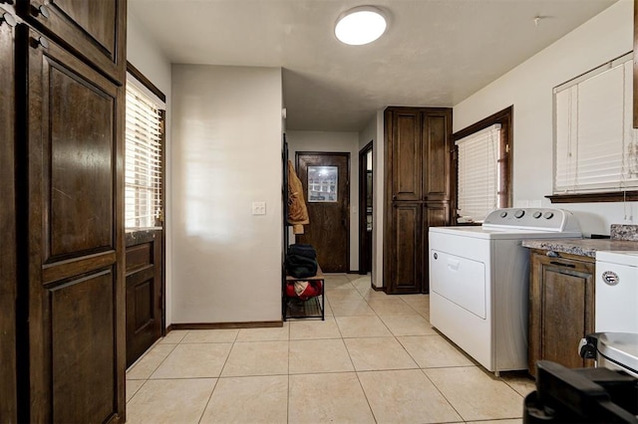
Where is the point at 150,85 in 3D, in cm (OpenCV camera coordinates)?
(-129, -97, 218)

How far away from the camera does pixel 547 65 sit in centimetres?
231

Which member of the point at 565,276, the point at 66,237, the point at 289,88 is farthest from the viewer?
the point at 289,88

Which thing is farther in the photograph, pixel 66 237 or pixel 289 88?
pixel 289 88

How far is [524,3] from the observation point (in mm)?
1825

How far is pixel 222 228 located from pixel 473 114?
3029 millimetres

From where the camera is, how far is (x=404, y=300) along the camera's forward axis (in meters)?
3.50

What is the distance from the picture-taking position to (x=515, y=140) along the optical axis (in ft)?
8.73

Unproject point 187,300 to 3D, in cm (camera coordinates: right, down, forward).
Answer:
(-120, 81, 262)

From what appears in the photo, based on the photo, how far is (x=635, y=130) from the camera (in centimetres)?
173

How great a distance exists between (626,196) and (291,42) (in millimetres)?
2479

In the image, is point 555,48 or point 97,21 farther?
point 555,48

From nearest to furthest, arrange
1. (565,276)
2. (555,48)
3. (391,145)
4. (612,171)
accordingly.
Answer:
(565,276) < (612,171) < (555,48) < (391,145)

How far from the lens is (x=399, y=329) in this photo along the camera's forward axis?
261 cm

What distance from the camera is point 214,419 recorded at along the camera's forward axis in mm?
1487

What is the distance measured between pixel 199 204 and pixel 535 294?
2608 mm

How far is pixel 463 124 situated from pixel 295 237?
119 inches

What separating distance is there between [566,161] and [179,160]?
3.16 meters

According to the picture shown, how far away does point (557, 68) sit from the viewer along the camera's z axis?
2.22 m

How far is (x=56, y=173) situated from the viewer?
98 centimetres

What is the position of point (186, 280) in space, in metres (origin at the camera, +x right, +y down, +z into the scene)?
(-1.21, 0.62, 2.61)

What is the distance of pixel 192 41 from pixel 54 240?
1905 millimetres

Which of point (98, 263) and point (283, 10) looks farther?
point (283, 10)
